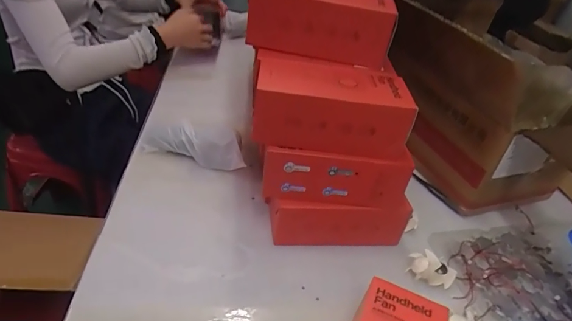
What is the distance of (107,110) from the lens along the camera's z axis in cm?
102.5

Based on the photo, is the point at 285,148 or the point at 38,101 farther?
the point at 38,101

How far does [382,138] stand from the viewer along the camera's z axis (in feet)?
1.493

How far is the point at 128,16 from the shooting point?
1.265 m

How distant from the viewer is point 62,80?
818 mm

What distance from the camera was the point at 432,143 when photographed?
697 millimetres

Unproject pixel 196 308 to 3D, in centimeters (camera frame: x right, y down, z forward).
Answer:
(-10.4, 17.1, 44.9)

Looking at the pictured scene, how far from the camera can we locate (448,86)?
0.643 metres

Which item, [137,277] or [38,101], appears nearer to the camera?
[137,277]

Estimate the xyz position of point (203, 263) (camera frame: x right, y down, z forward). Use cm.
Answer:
(-10.5, 13.1, 49.4)

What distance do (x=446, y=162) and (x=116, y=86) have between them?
0.819m

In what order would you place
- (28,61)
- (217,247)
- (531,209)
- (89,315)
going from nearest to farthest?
1. (89,315)
2. (217,247)
3. (531,209)
4. (28,61)

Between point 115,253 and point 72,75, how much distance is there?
0.498m

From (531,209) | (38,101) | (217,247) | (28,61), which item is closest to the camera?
(217,247)

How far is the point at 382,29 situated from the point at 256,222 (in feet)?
1.018

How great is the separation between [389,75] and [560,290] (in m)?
0.372

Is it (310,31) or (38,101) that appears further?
(38,101)

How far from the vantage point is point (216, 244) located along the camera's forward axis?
1.719 feet

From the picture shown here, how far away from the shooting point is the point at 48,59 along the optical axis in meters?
0.783

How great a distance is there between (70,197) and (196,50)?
0.810 meters

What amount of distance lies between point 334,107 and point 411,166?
13.5 centimetres

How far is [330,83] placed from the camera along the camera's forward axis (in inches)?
18.42

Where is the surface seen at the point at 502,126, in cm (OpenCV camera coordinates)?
(30.3, -4.8, 54.4)
